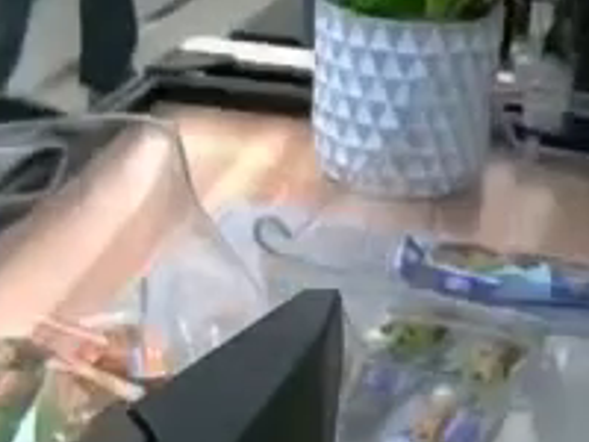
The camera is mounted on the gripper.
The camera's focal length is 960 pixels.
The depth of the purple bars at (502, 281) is 21.5 inches.
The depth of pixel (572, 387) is 18.2 inches.
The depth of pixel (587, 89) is 28.5 inches.
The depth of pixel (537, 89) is 29.5 inches.
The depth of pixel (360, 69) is 24.7 inches.
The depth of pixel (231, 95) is 32.2 inches.
